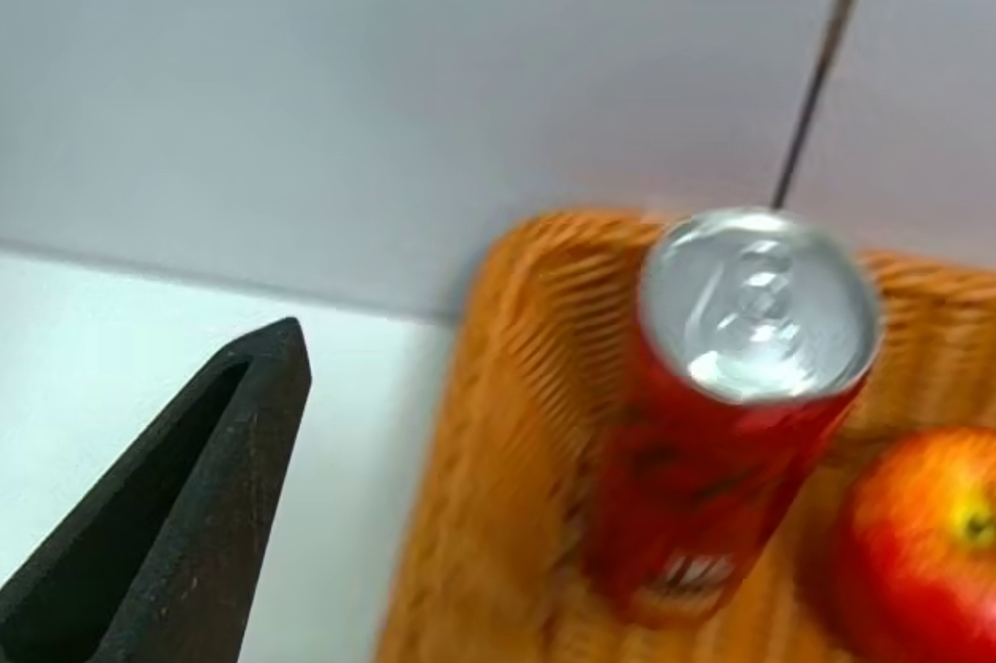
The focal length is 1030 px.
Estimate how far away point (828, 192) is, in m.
0.317
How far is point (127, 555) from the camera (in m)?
0.089
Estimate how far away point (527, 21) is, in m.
0.281
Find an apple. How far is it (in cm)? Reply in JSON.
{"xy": [966, 541], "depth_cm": 29.2}
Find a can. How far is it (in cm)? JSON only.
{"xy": [755, 322], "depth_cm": 22.5}
